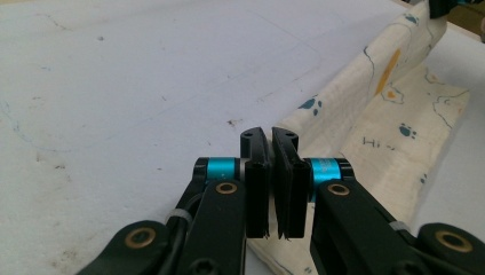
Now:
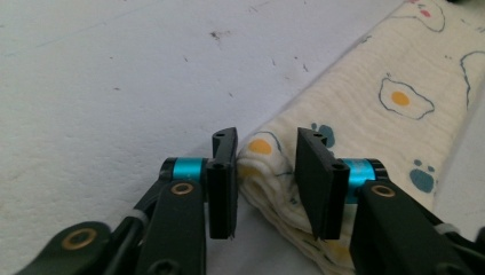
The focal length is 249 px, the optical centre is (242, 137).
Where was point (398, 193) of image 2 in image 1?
on the gripper
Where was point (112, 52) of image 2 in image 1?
[156, 140]
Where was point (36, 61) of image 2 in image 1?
[104, 150]
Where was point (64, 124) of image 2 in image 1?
[123, 197]
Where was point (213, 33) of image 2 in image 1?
[229, 121]
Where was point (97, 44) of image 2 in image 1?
[146, 135]
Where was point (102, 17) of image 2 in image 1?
[149, 114]
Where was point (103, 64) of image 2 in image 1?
[150, 150]
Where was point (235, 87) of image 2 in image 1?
hidden
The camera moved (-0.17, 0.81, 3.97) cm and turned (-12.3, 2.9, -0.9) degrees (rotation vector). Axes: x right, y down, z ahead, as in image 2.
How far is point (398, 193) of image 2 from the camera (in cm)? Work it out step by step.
Match in image 1: it moves with the camera, so can't triangulate
Depth by eye: about 6.5 cm
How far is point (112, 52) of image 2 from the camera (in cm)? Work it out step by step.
Match in image 1: (156, 140)
Lens distortion: small
With the camera's turn undone = (156, 140) rotated by (12.3, -2.9, 0.9) degrees = (140, 84)
Shift in y = 84 - 52 = 32 px
Pixels from centre = 84 - 137 = -53 px
Depth = (focal length * move down - pixels from centre * move ahead) / shift = (249 * 0.81 - (-53) * 3.97) / 32 = (201.69 - (-210.41)) / 32 = 412.1 / 32 = 12.9 cm
